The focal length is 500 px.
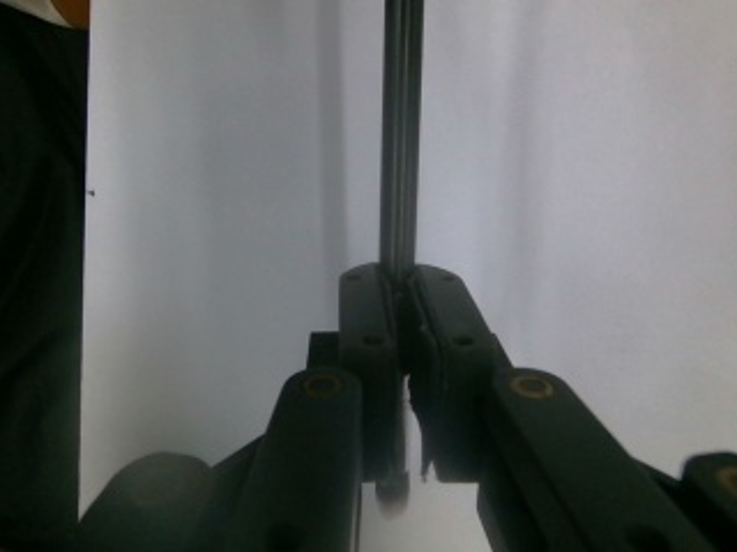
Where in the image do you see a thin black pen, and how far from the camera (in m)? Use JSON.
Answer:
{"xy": [399, 139], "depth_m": 0.083}

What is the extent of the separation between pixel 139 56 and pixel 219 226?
6.3 cm

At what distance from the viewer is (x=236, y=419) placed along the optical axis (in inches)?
6.55

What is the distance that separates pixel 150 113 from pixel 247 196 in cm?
4.3

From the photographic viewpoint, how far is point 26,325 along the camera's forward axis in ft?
0.697

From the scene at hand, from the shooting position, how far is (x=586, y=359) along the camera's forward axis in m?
0.164

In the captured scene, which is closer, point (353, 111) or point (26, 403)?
point (353, 111)

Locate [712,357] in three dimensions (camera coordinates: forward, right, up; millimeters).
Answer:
(164, 111, -26)

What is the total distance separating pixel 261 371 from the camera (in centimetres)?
16.6

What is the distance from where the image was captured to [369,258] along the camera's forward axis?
164mm

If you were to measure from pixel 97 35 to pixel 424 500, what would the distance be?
19.0 cm

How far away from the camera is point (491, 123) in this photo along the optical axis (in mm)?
163

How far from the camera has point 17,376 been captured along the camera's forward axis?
21.2cm

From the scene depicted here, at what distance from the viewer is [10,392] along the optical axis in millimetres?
211

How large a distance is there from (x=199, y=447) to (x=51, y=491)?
0.371 ft

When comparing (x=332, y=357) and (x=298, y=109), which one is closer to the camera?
(x=332, y=357)

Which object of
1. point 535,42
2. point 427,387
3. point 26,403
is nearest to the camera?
point 427,387

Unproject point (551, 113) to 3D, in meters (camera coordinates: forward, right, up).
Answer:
(0.163, 0.059, 0.052)
